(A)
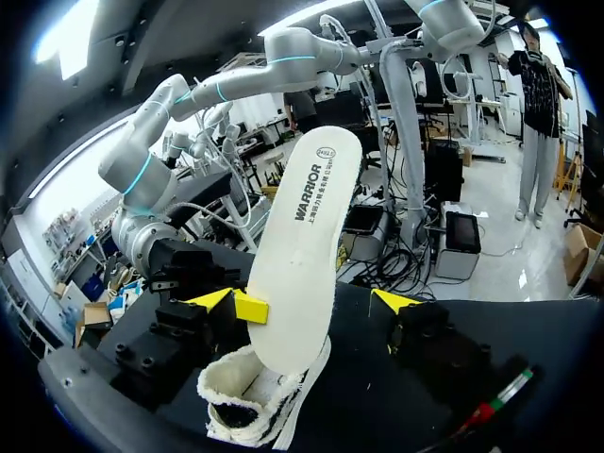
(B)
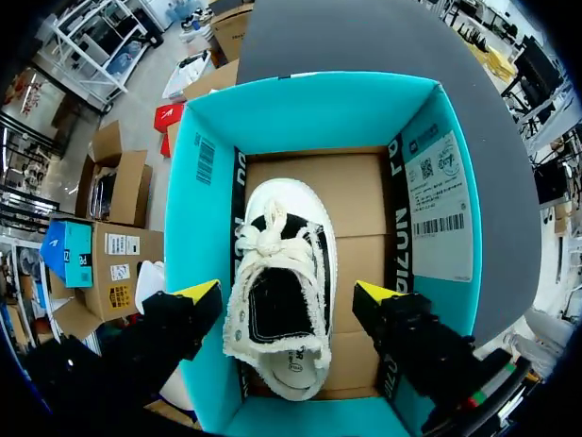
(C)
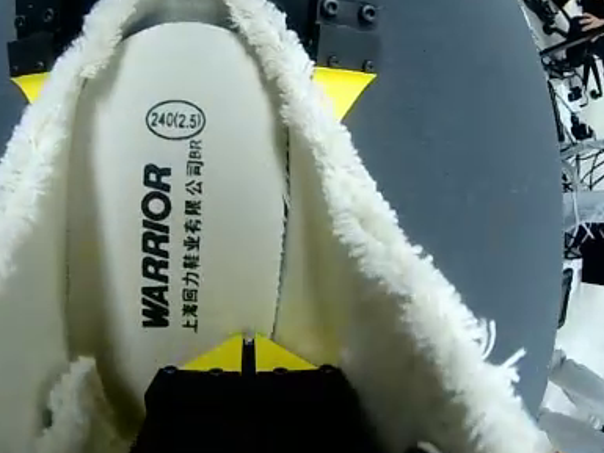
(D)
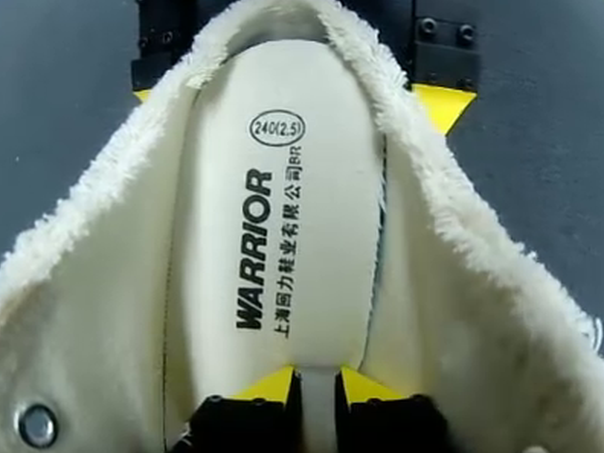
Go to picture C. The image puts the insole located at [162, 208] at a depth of 0.085m.
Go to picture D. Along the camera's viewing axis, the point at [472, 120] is 0.116m out.
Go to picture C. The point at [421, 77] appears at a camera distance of 0.140m.
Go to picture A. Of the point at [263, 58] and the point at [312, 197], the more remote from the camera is the point at [263, 58].
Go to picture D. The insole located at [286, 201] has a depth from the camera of 0.095m.
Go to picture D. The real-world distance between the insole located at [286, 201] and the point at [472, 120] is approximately 0.086m.
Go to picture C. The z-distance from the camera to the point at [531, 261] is 0.166m.
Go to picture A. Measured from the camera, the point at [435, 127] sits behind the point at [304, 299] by 2.243m.
